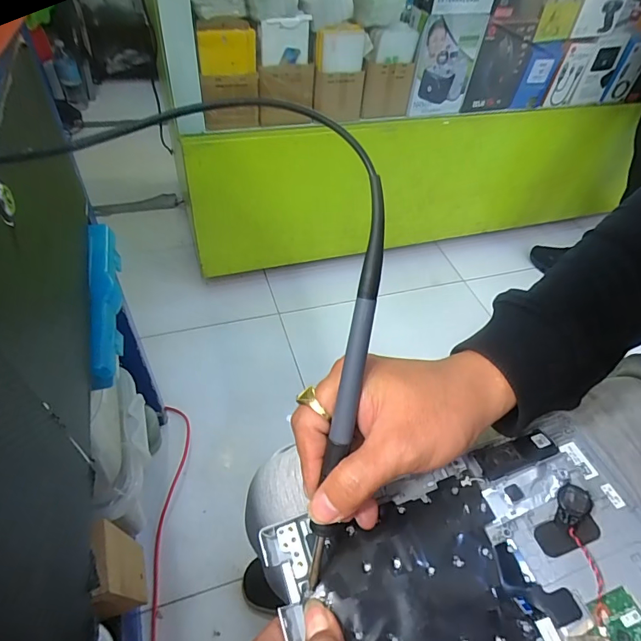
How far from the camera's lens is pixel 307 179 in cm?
109.2

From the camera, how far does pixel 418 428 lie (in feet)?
0.748

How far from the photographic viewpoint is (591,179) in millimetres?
1478

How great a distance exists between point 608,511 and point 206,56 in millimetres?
913

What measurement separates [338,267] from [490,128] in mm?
566

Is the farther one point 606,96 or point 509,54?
point 606,96

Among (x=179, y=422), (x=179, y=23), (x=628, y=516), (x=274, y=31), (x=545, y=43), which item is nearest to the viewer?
(x=628, y=516)

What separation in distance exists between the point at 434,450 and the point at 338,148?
93.8 centimetres

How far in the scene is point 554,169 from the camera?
139.0cm

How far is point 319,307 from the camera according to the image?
1252 mm

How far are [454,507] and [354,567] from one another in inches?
2.98

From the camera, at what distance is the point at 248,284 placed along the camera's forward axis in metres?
1.290

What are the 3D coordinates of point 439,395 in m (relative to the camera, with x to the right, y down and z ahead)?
(0.067, 0.042, 0.238)

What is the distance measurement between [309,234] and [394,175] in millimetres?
284

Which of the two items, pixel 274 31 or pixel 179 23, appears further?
pixel 274 31

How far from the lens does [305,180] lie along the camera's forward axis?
1095 millimetres

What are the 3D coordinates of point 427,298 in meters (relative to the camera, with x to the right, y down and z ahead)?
(0.340, -0.071, 1.353)

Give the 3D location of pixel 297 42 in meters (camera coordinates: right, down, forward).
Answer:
(-0.045, -0.538, 0.826)

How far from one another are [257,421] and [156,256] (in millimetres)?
656

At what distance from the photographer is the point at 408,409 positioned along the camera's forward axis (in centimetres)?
23.2

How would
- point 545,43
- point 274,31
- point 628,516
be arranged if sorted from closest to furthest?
1. point 628,516
2. point 274,31
3. point 545,43

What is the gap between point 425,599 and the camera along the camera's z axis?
0.818 feet
